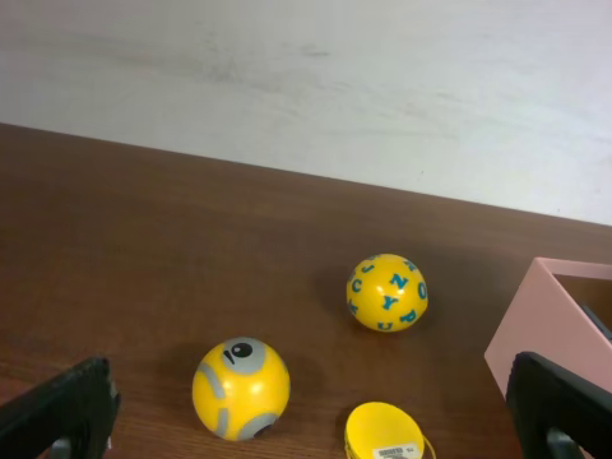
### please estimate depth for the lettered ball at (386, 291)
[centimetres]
31.9 centimetres

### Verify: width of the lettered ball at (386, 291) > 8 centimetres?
no

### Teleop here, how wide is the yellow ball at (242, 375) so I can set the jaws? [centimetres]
5.5 centimetres

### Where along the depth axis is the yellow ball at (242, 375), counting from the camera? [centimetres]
22.7 centimetres

